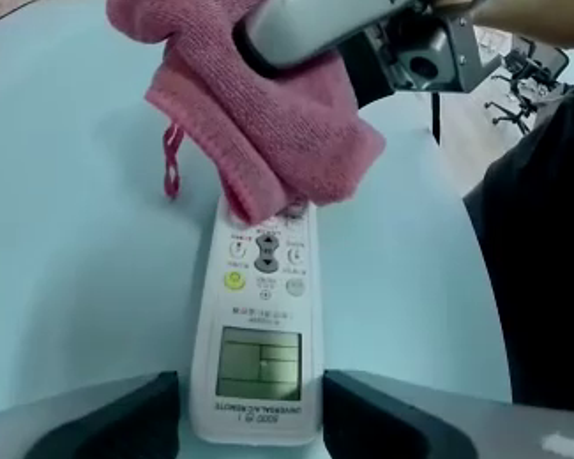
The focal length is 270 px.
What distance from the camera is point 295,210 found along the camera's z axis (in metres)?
0.126

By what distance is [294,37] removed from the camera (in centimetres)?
7.8

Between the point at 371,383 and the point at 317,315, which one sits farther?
the point at 317,315

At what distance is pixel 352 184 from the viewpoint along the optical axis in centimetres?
10.6

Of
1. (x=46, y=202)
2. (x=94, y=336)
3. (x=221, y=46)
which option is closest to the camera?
(x=221, y=46)

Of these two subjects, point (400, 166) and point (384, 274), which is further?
point (400, 166)

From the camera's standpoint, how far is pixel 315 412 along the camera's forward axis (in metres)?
0.081

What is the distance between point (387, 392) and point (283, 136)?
0.301ft

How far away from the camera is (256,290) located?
0.098 meters

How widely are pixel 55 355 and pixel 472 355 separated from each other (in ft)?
0.741

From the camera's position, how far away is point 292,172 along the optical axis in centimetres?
10.5

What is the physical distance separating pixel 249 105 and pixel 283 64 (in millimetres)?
18

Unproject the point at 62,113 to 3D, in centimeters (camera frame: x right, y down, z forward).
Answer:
(-18.2, -10.0, 16.6)

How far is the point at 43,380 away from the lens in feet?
0.257

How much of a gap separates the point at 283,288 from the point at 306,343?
23 mm

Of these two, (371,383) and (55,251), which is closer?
(371,383)

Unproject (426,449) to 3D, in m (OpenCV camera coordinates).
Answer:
(0.031, 0.045, 0.044)

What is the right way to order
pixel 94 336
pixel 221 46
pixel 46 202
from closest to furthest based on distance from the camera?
pixel 221 46 → pixel 94 336 → pixel 46 202

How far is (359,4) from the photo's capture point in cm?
8.0

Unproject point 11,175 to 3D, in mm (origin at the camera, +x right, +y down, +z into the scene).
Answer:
(-186, -41, 125)

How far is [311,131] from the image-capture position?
9.9 cm

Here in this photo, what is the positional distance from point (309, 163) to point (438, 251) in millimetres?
125
